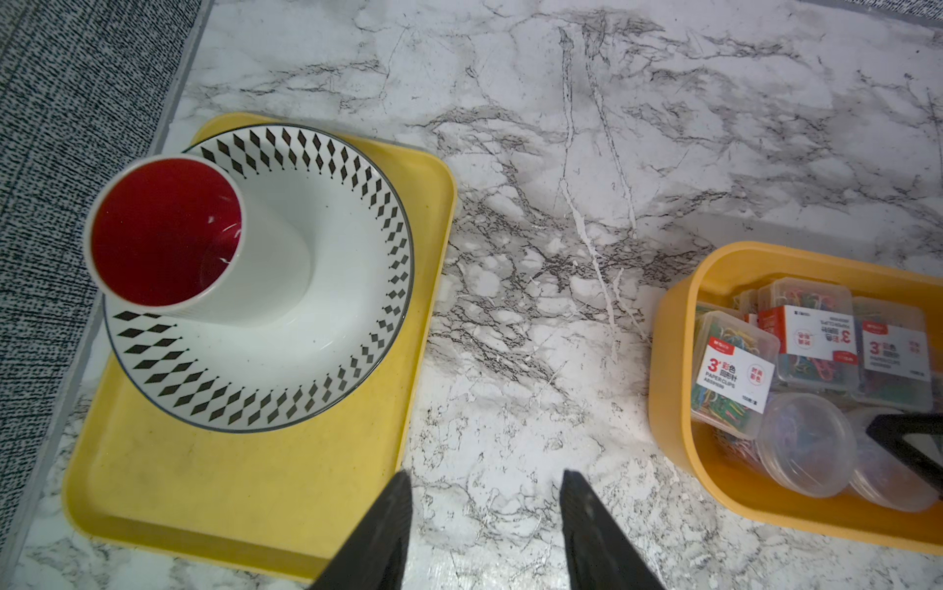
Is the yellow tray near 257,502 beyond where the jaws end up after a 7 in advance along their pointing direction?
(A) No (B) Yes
A
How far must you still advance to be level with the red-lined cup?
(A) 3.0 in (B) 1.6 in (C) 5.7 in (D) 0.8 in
C
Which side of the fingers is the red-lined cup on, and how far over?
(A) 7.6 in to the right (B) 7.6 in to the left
B
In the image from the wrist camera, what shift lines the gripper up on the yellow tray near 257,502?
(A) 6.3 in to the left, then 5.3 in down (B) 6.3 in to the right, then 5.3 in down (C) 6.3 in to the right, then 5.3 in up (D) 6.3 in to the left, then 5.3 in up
A
